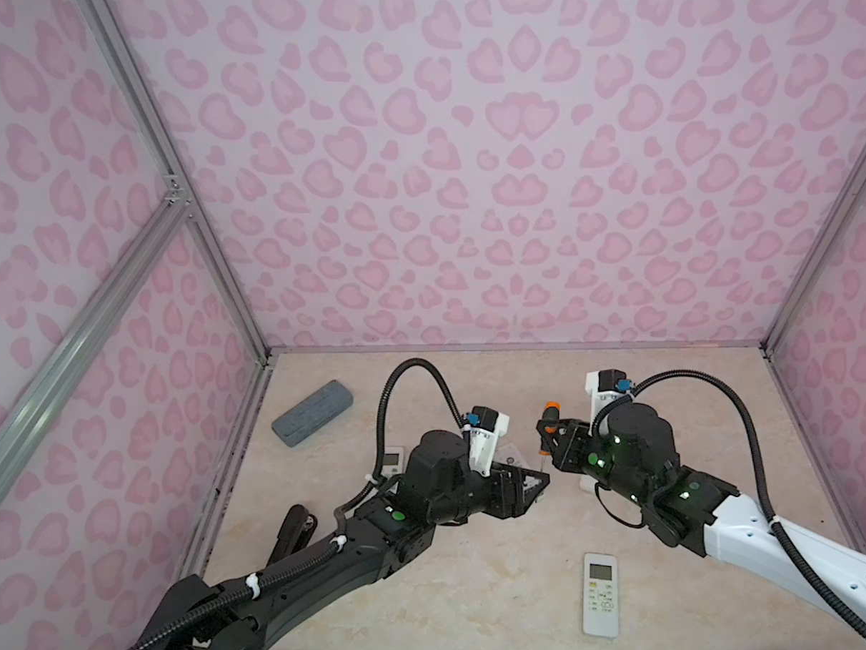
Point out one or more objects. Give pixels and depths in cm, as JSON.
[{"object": "grey rectangular sponge block", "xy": [302, 419], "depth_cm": 106.9}]
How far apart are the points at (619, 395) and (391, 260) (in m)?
0.60
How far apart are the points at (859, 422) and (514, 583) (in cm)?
71.6
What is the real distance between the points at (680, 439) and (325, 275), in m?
0.80
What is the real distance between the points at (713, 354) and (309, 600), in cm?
103.6
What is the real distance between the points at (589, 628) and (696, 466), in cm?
39.1
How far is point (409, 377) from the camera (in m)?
1.19
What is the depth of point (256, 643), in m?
0.42
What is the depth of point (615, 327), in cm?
123.0
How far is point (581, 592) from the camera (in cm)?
86.0
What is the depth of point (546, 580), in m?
0.89
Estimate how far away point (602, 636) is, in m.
0.83
